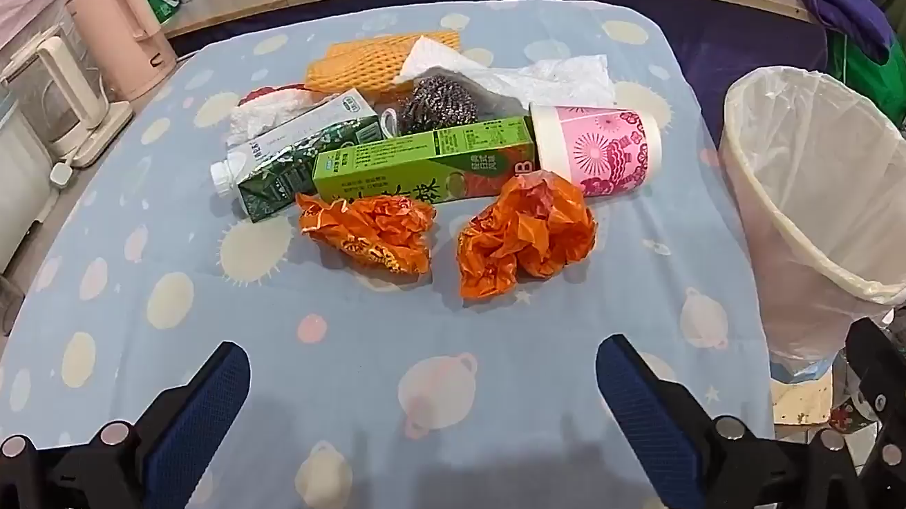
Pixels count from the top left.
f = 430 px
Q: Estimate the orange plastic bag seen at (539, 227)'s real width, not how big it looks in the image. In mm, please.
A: ~71 mm
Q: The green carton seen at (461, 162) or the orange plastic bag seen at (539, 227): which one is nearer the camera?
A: the orange plastic bag
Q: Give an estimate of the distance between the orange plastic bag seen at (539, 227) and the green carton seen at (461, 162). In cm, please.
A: ~8.1 cm
